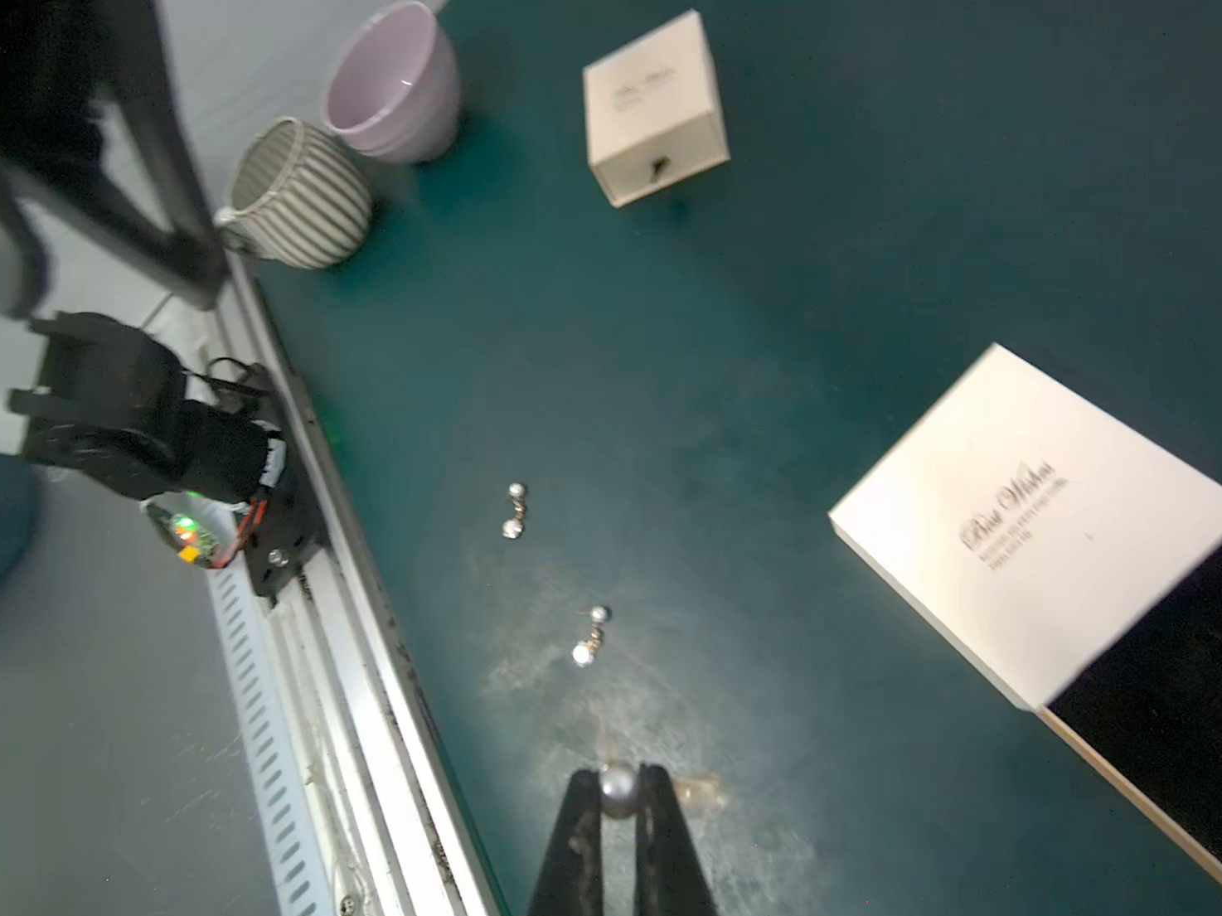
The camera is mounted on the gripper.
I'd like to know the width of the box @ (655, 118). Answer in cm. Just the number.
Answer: 8.2
